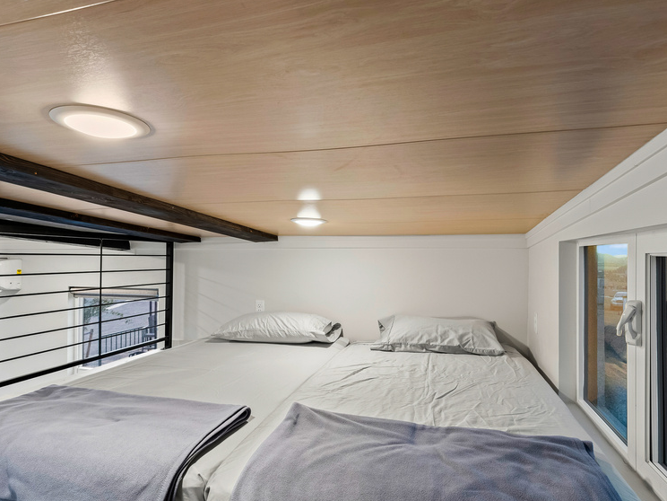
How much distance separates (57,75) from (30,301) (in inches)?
191

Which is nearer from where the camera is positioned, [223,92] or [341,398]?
[223,92]

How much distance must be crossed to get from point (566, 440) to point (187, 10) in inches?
68.5

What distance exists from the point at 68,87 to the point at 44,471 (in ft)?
4.46

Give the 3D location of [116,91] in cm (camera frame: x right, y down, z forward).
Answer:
(-44, -32, 79)

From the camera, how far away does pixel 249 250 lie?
13.4 ft

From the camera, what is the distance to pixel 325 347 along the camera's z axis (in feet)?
11.1

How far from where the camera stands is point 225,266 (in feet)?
13.6

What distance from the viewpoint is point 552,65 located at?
2.25ft

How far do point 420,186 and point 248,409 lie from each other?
1282mm

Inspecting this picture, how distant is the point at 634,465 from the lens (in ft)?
4.83

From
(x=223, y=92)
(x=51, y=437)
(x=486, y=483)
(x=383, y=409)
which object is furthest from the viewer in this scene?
(x=383, y=409)

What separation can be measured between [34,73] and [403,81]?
68 centimetres

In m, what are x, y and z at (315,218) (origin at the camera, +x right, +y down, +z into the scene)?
(-0.13, -0.22, 2.71)

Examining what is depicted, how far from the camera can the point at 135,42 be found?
617 millimetres

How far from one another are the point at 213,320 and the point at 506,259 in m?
2.91

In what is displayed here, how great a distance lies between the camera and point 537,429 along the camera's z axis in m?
1.69

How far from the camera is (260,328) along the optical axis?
3.49 metres

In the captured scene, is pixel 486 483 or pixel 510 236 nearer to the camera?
pixel 486 483

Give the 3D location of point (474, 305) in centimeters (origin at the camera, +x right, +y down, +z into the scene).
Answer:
(123, 49, 355)

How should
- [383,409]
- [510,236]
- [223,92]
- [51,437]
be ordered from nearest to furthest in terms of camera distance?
[223,92], [51,437], [383,409], [510,236]

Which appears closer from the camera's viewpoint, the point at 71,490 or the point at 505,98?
the point at 505,98

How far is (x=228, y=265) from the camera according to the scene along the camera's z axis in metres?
4.13
